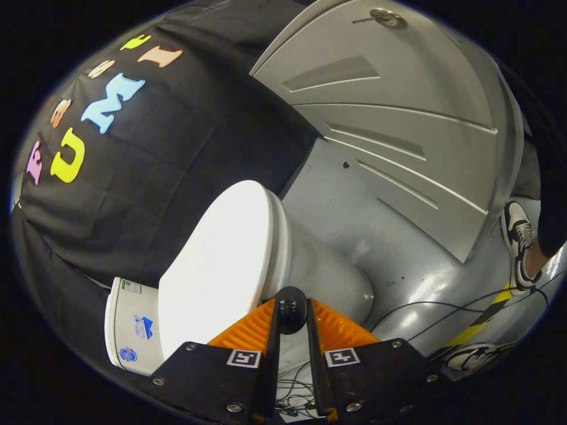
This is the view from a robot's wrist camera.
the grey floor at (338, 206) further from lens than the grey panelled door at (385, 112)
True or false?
true

